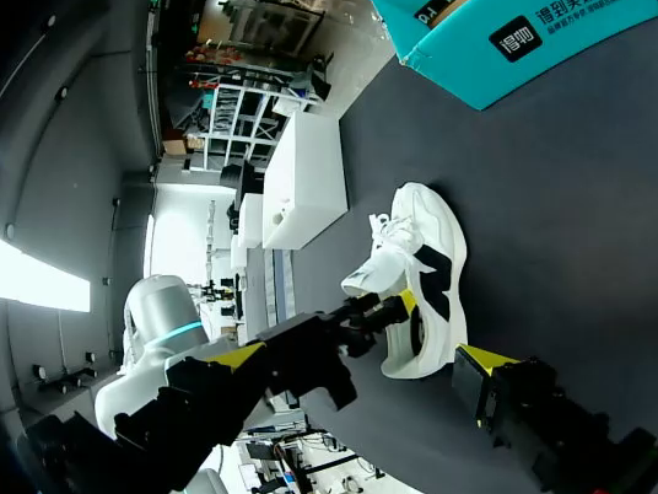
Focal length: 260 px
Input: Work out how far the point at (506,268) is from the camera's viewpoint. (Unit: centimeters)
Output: About 26.6 cm.
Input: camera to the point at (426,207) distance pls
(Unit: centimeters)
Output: About 34.0 cm.
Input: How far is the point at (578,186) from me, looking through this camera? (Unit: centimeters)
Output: About 17.5 cm.
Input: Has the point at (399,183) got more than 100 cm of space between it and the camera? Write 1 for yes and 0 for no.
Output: 0
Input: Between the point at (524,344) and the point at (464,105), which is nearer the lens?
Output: The point at (524,344).
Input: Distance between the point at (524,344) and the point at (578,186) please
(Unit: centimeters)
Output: About 20.0 cm.
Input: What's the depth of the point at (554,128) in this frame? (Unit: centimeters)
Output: About 19.4 cm.
